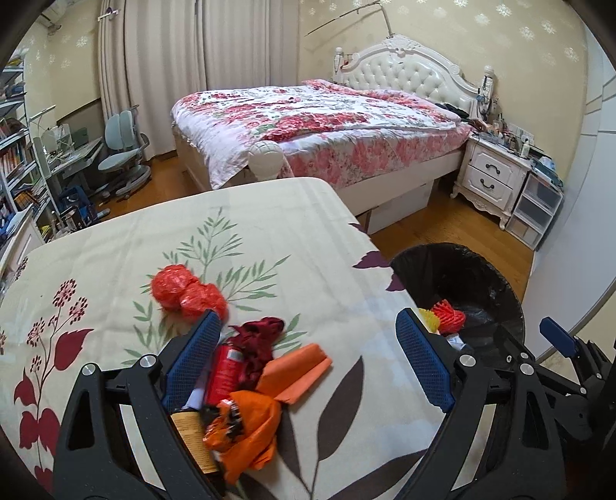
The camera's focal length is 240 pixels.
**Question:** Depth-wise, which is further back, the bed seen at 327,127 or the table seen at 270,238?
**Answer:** The bed is farther.

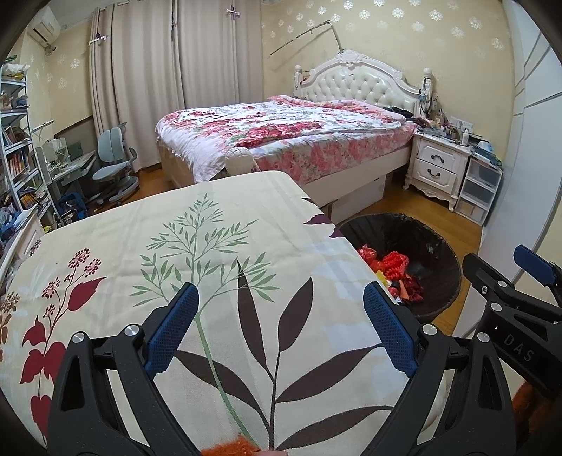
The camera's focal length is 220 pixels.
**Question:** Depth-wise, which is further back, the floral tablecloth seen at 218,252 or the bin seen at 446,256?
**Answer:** The bin is farther.

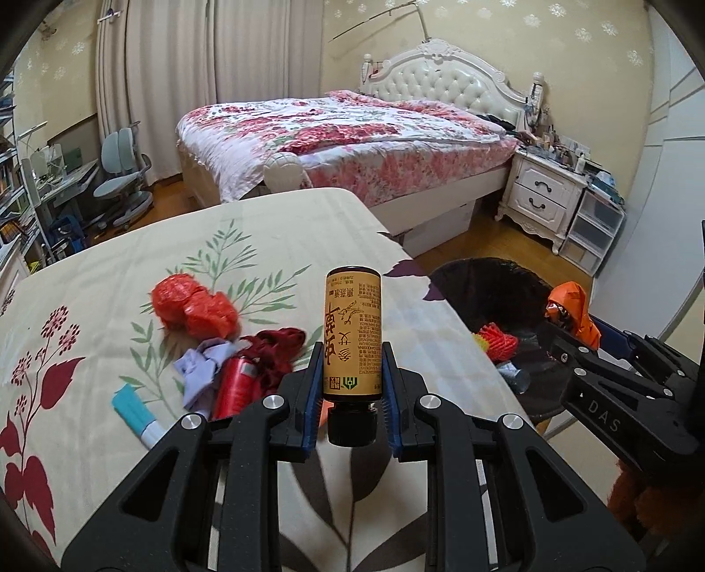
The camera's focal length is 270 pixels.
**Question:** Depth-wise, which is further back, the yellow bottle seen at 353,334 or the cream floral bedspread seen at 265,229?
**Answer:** The cream floral bedspread is farther.

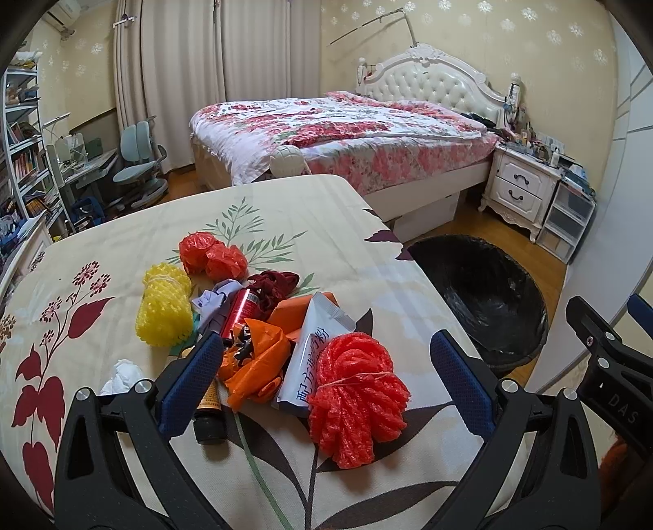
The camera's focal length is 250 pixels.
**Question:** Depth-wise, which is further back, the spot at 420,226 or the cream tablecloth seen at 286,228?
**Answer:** The spot at 420,226 is farther.

